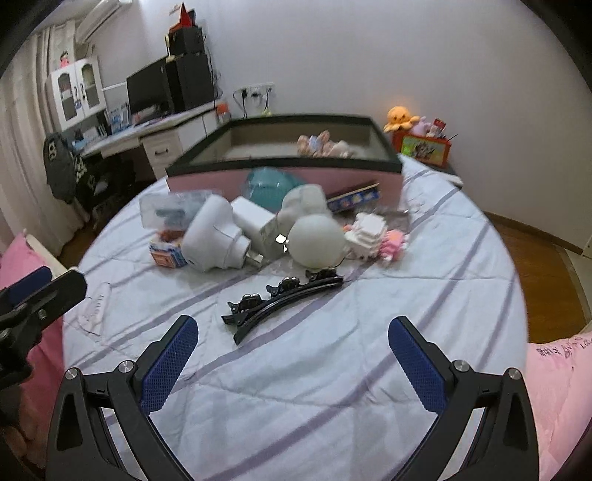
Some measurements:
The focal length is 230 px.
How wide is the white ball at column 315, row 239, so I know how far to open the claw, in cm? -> approx. 4.4 cm
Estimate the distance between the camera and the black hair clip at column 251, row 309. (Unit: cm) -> approx. 15.4 cm
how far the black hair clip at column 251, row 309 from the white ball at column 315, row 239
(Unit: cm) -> approx. 6.9 cm
